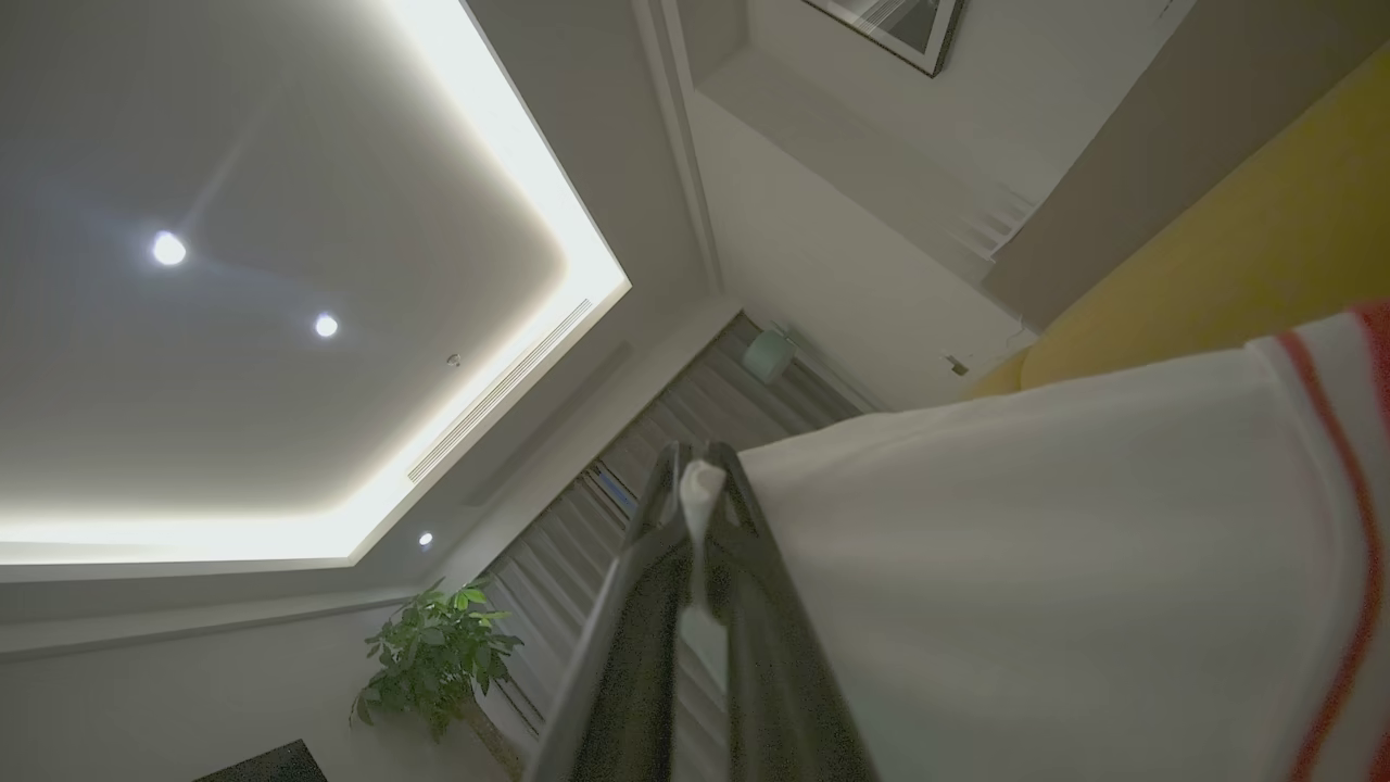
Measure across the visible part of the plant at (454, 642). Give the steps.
Actual size ≈ 80.7 cm
Edge pixels: (435, 739), (467, 584)
Apparent size = √((467 - 435)² + (739 - 584)²) = 158 px
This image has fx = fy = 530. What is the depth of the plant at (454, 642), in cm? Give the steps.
Depth = focal length × actual size / apparent size = 530 × 80.7 / 158 = 270.7 cm
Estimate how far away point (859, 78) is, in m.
1.708
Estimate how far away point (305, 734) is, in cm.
216.2
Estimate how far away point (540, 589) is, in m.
3.560
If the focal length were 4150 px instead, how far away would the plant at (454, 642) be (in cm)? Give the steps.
Depth = focal length × actual size / apparent size = 4150 × 80.7 / 158 = 2119.7 cm
